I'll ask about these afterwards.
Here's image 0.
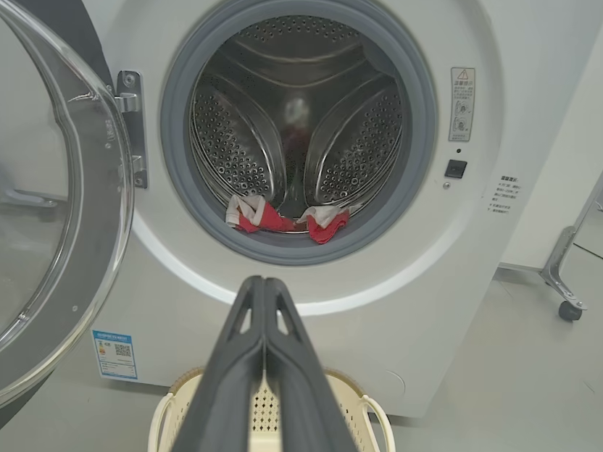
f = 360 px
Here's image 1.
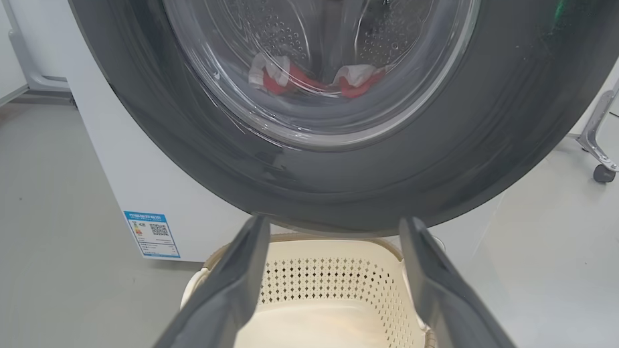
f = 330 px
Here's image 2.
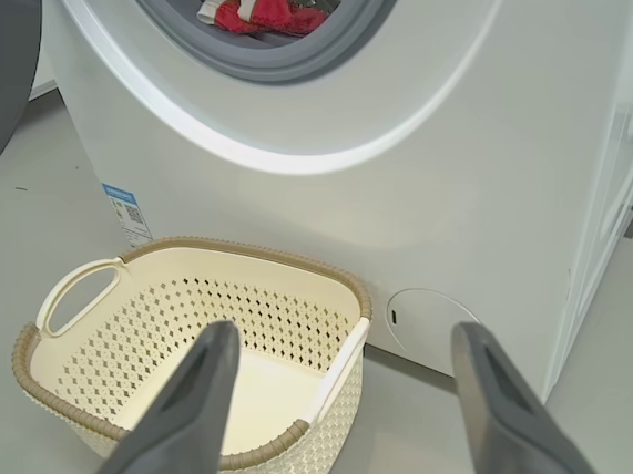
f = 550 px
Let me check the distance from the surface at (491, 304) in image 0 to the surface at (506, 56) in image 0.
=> Approximately 871 mm
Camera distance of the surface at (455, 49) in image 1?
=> Approximately 347 mm
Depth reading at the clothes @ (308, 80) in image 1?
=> Approximately 471 mm
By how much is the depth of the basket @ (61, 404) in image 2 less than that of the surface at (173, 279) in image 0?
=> 85 mm
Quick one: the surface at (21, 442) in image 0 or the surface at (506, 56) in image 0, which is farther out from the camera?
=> The surface at (21, 442) in image 0
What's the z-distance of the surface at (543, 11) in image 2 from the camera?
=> Approximately 330 mm
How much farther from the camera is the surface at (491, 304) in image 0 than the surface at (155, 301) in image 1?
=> 514 mm
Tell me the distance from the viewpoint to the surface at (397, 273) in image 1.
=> Approximately 457 mm
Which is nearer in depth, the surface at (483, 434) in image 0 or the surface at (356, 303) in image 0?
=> The surface at (356, 303) in image 0
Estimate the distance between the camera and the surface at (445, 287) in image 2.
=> Approximately 477 mm
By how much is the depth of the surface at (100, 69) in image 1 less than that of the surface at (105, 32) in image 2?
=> 205 mm
